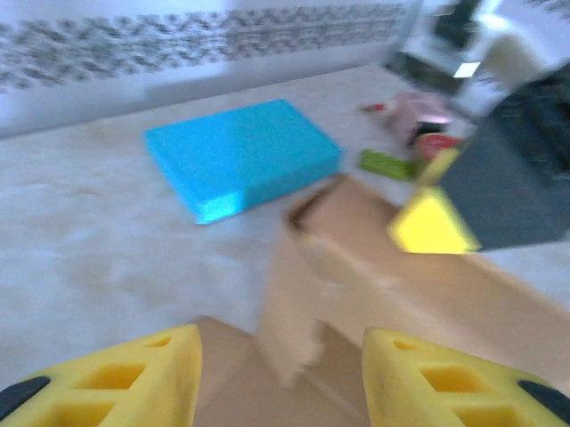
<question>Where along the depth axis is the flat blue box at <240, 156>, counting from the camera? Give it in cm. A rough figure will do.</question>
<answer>39 cm.</answer>
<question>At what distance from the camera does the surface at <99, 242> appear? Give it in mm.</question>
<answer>319 mm.</answer>
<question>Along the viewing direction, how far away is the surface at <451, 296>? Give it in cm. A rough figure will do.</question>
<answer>17 cm.</answer>
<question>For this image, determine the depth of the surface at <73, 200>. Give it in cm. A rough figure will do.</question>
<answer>34 cm.</answer>
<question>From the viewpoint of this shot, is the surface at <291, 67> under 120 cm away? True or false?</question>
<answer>True.</answer>
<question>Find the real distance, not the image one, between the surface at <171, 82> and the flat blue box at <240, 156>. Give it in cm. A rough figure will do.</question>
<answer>19 cm.</answer>
